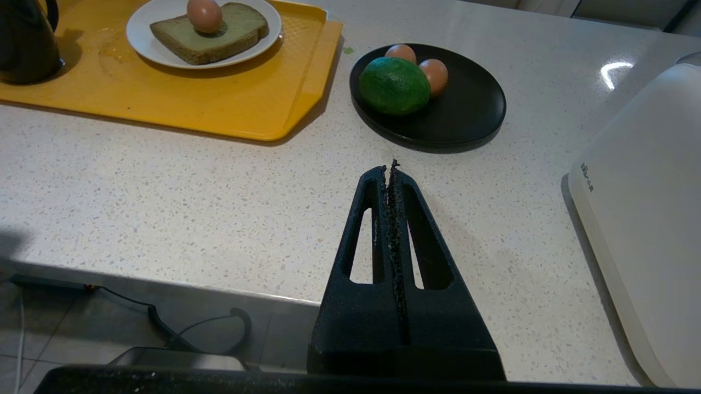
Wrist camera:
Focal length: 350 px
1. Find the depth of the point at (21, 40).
Estimated at 14.4 inches.
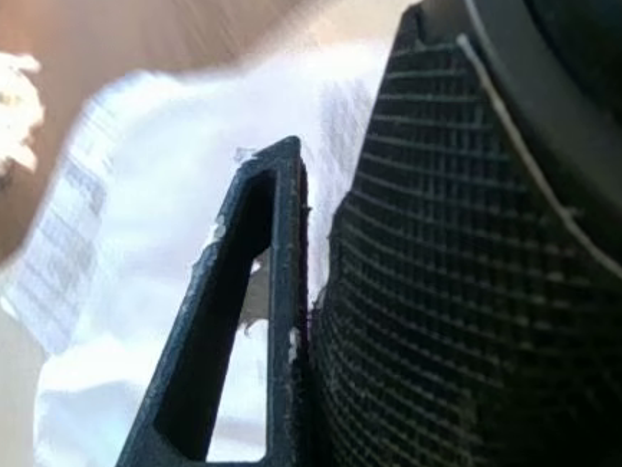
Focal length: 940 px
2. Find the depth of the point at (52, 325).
Estimated at 26.4 inches.
